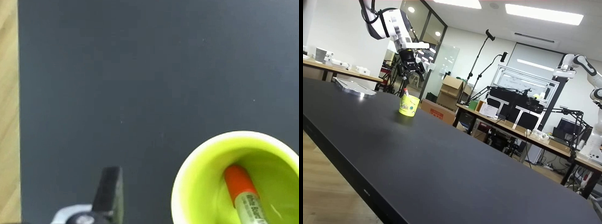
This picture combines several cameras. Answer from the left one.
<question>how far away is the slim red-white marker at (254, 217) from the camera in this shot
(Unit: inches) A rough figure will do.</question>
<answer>Its depth is about 9 in.</answer>
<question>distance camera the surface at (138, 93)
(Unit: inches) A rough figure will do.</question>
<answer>The depth is 15 in.</answer>
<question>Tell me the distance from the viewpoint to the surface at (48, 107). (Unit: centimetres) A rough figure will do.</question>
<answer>About 43 cm from the camera.</answer>
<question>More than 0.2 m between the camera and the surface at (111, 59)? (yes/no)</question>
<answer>Yes</answer>
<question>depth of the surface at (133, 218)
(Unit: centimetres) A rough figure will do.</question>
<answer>The surface at (133, 218) sits about 36 cm away.</answer>
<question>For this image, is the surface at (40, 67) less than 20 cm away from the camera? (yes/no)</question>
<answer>No</answer>
